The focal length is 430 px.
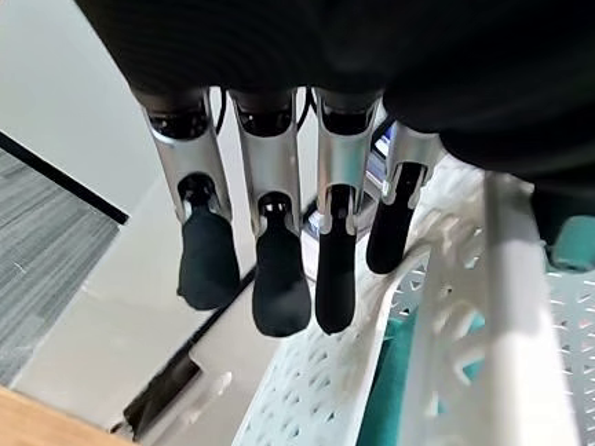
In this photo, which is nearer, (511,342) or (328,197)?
(511,342)

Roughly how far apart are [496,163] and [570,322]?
17.7 cm

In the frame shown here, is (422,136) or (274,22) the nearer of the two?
(274,22)

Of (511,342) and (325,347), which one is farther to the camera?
(325,347)

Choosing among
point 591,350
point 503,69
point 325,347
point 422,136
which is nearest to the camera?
point 503,69

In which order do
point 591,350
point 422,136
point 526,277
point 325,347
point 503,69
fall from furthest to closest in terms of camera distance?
1. point 591,350
2. point 325,347
3. point 422,136
4. point 526,277
5. point 503,69

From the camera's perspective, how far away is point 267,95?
0.097 metres

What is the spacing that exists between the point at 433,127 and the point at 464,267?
0.043 meters

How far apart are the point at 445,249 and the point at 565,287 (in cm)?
11.8

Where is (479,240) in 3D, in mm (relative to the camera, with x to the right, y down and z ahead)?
(43, 4, 99)

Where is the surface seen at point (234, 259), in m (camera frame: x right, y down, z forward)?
(-0.017, 0.010, 0.121)

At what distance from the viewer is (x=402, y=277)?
13.8 cm

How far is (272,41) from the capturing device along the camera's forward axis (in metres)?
0.066

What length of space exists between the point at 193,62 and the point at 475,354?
6.8 cm

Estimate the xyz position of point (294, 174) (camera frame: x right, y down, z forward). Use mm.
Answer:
(-1, -14, 123)

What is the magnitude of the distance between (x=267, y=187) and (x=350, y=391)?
6.0 centimetres

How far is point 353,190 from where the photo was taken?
0.125 m

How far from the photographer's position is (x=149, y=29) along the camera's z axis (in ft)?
0.222

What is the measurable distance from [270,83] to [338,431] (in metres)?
0.081

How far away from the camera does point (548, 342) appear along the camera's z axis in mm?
64

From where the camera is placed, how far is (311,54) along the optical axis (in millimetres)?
68

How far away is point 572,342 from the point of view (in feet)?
0.667

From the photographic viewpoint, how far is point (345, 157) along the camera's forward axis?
0.375ft
